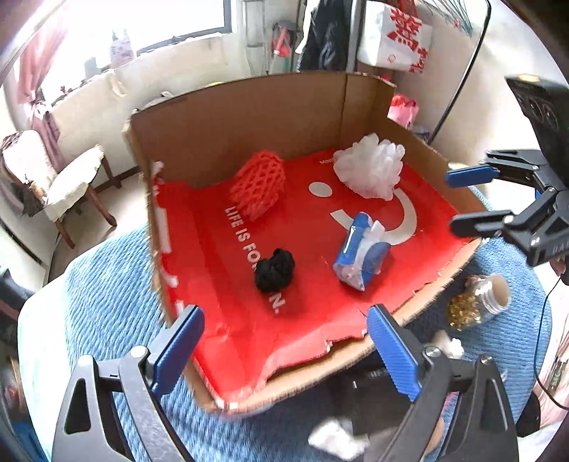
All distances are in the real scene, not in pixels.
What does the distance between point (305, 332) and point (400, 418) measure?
11.5 centimetres

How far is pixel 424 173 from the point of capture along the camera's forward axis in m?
0.265

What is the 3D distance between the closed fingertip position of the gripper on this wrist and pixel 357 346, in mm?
77

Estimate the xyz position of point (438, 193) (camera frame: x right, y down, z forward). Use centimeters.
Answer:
(22.7, -7.9, 25.6)

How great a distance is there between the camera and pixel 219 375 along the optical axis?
0.142m

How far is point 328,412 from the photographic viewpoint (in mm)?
148

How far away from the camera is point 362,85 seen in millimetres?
241

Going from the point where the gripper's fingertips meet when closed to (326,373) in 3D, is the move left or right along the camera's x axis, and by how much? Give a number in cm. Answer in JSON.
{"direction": "right", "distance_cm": 2.9}

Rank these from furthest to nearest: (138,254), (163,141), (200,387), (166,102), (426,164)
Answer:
(426,164) > (138,254) > (163,141) > (166,102) > (200,387)

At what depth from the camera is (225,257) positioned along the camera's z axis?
0.734 feet

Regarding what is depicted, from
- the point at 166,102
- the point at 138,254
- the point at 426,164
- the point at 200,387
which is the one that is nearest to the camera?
the point at 200,387

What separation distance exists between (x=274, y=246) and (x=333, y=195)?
11.0cm

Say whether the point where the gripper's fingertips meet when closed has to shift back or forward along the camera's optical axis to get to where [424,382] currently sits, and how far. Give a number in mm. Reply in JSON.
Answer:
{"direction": "back", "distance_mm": 78}

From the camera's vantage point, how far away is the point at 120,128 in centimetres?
107.4

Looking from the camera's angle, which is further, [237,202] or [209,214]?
[209,214]

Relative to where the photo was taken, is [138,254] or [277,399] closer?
[277,399]

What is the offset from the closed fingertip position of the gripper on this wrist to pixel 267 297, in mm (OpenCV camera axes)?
(-16, 13, 73)

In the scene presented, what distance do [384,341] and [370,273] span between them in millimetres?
126

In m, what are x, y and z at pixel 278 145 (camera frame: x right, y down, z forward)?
(-0.009, -0.142, 0.282)

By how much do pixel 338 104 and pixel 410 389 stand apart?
0.331 meters

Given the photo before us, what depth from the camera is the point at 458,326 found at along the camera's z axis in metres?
0.180

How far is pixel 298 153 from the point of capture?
12.24 inches

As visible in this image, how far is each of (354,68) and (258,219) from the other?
917 mm

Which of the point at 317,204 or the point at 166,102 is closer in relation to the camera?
the point at 166,102

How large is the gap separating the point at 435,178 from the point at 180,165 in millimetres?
348

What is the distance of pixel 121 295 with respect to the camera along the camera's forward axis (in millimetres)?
194

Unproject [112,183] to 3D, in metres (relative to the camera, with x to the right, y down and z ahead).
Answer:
(-1.416, -0.527, 1.321)
